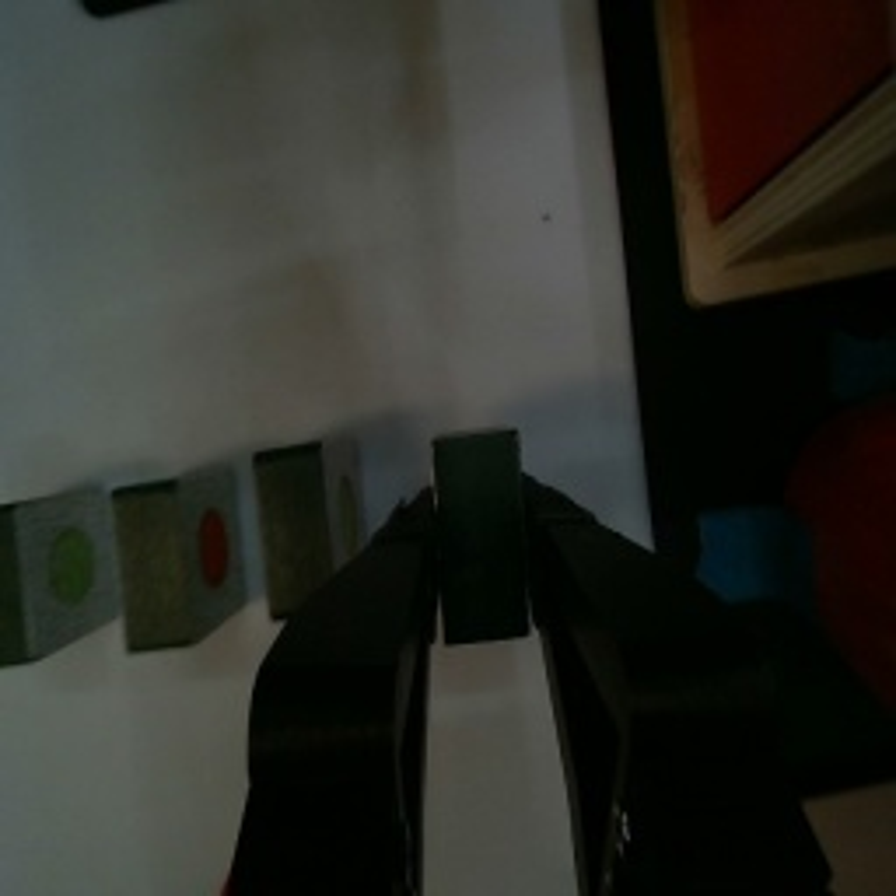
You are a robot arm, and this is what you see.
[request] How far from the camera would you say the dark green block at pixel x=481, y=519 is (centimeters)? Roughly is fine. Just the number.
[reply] 11
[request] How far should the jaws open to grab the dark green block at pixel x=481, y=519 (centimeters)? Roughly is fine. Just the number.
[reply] 2
